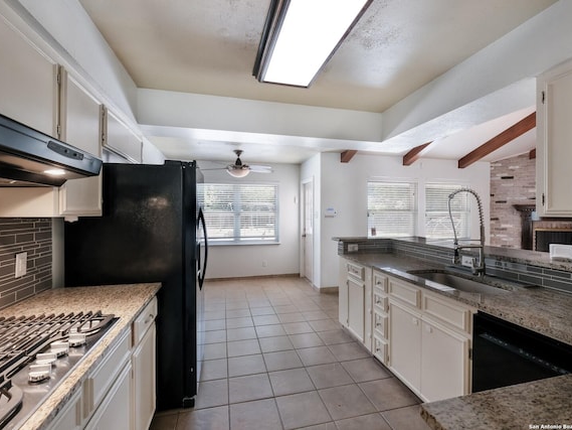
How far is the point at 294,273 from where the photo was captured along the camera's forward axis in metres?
6.08

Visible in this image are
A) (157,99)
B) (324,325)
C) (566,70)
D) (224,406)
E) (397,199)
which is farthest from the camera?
(397,199)

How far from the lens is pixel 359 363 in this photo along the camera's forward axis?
2.64 m

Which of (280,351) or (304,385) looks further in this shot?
(280,351)

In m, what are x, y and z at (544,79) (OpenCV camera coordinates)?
(1.45, -0.76, 1.52)

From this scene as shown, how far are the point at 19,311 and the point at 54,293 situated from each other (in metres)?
0.34

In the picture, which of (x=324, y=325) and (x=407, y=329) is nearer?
(x=407, y=329)

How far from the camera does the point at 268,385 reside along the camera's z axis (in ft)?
7.71

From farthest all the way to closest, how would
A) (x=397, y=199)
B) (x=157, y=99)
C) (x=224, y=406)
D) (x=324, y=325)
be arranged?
(x=397, y=199) > (x=324, y=325) > (x=157, y=99) > (x=224, y=406)

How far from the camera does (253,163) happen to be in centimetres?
586

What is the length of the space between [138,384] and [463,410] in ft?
5.30

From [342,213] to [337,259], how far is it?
0.80 m

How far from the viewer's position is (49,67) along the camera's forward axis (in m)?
1.28

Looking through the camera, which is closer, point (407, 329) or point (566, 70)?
point (566, 70)

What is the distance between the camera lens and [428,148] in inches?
183

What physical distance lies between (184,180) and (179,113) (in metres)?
0.98

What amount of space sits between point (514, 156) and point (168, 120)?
264 inches

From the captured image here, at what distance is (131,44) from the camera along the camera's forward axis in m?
1.99

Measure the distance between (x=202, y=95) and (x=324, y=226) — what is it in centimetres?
290

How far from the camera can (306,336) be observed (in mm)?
3229

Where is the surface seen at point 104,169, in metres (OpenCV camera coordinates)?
(-1.25, -0.31, 1.96)

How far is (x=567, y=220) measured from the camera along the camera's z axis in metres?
5.28

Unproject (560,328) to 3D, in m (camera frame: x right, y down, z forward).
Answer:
(1.18, 0.49, 1.17)
